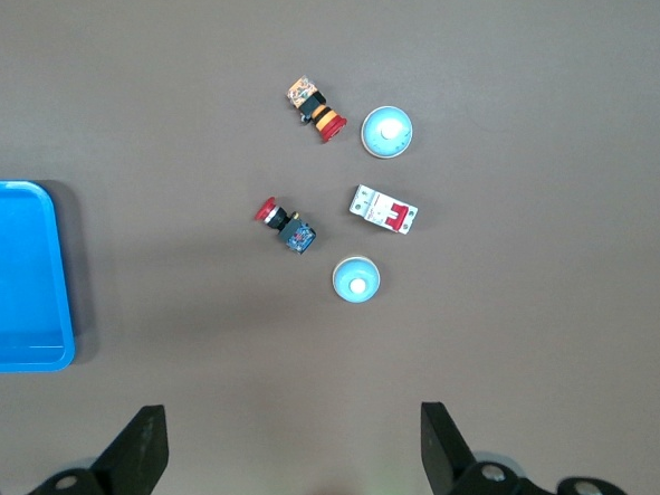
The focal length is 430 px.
Q: Need the camera-distance difference: the point at (30, 417) minus the point at (318, 66).
A: Roughly 3.6 in farther from the camera.
Q: how far between the point at (318, 66) and the point at (345, 412)
A: Roughly 19.1 in in a straight line.
Q: Let me know the depth of the point at (609, 63).
A: Its depth is about 21.5 in.
